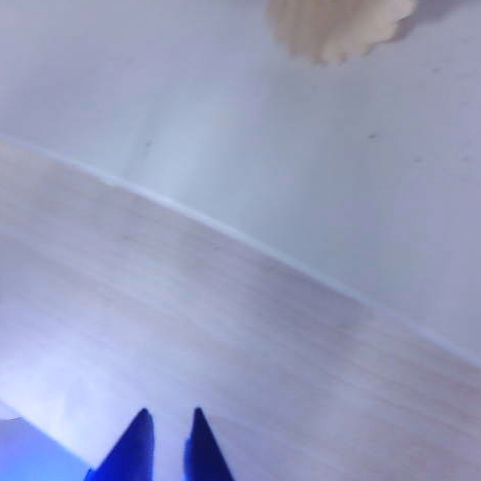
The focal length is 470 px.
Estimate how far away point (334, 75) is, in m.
0.21
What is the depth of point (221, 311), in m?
0.27
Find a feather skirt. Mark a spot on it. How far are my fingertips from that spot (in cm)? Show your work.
Where the fingertips would meet: at (174, 414), depth ≈ 9.6 cm
Feather skirt: at (341, 22), depth ≈ 21.7 cm
Forward = object depth - fingertip depth = 21.7 - 9.6 = 12.1 cm
Right of the fingertips ≈ 6.6 cm
Down from the fingertips ≈ -13.4 cm
Straight-line distance = √(forward² + right² + down²) = √(12.1² + 6.6² + (-13.4)²) = 19.2 cm
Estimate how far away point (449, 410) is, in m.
0.21
